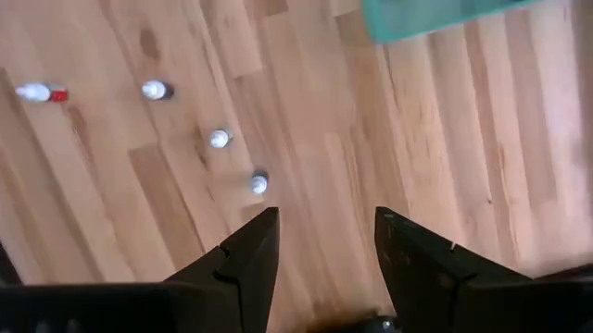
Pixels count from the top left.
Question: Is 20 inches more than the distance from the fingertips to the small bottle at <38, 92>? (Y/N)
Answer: Y

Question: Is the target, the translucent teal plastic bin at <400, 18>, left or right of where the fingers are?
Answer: For the translucent teal plastic bin, it's right.

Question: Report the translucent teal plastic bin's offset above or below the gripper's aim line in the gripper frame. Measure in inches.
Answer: Roughly 3.7 inches up.

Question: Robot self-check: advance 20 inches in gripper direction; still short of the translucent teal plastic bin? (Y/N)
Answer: N

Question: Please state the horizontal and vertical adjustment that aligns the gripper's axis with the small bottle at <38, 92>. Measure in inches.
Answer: Shift 10.6 inches left and 0.9 inches up.

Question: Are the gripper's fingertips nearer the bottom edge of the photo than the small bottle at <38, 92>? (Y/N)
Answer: Y.

